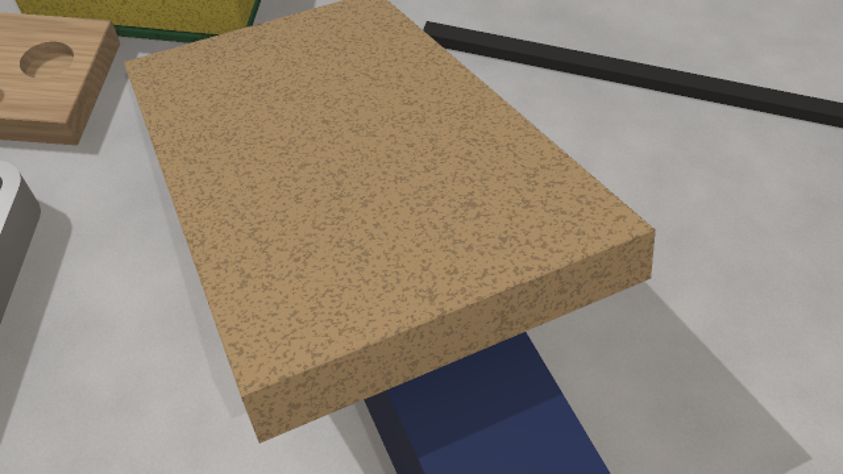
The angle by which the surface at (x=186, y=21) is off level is 90°.
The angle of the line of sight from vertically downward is 34°.
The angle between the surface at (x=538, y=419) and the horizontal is 0°.
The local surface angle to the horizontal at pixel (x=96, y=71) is 89°.
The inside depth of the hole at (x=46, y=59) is 0.7 centimetres.
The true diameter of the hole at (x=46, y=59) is 2.3 centimetres.
